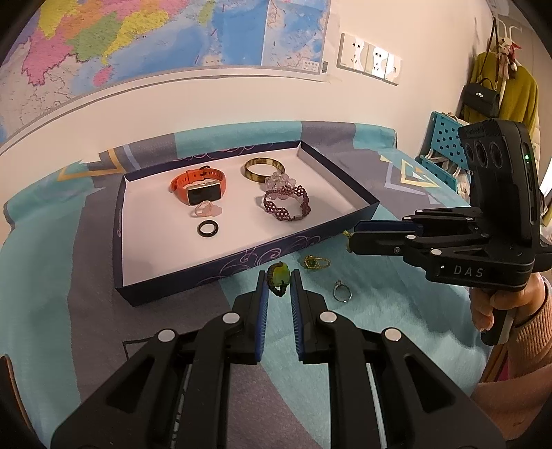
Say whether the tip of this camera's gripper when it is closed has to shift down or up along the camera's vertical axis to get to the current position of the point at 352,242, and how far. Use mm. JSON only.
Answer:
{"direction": "up", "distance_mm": 19}

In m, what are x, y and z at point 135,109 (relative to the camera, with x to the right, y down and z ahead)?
(-0.231, -0.185, 0.252)

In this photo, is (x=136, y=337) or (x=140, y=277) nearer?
(x=136, y=337)

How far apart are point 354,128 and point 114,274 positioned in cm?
55.8

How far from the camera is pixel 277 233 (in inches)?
9.00

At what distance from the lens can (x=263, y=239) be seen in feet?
0.725

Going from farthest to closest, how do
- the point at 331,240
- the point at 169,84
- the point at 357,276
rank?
the point at 169,84
the point at 331,240
the point at 357,276

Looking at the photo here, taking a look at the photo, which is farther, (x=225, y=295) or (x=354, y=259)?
(x=354, y=259)

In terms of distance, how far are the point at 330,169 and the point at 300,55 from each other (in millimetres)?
247

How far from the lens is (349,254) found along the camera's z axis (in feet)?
0.721

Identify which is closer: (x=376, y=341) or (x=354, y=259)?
(x=376, y=341)

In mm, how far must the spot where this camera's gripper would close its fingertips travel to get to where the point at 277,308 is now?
53

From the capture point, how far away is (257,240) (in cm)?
21.8

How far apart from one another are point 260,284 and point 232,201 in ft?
0.558

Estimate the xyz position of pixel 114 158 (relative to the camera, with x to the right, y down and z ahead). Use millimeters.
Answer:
(-271, -107, 262)

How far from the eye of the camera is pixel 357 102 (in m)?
0.451

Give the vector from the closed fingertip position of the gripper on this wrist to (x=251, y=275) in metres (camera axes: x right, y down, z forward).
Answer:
(-0.024, 0.013, 0.058)

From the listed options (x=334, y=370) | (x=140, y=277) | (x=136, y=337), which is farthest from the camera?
(x=140, y=277)

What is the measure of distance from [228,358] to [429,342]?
19.6 centimetres

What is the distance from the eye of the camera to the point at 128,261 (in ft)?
0.570

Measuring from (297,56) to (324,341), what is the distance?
44.1 cm

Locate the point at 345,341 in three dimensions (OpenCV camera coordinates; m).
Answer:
(0.024, 0.042, 0.064)

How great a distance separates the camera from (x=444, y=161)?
0.672 m

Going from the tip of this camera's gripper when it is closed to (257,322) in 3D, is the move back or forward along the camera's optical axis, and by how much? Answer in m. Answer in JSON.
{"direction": "back", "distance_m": 0.052}

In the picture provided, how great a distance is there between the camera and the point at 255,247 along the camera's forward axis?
0.174 m

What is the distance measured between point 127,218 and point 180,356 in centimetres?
22.0

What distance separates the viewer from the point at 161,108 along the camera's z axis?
10.92 inches
